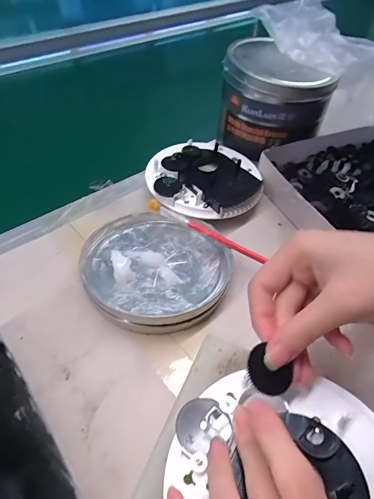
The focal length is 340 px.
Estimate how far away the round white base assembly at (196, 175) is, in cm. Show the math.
Edge pixels: (145, 179), (262, 179)
True size ≈ 12.8 cm
Size in the image = 262 − 145 = 117 px
Depth = focal length × true size / size in the image = 340 × 12.8 / 117 = 37.2 cm
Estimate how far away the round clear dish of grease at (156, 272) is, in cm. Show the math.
Edge pixels: (79, 270), (233, 270)
True size ≈ 13.6 cm
Size in the image = 233 − 79 = 154 px
Depth = focal length × true size / size in the image = 340 × 13.6 / 154 = 30.0 cm
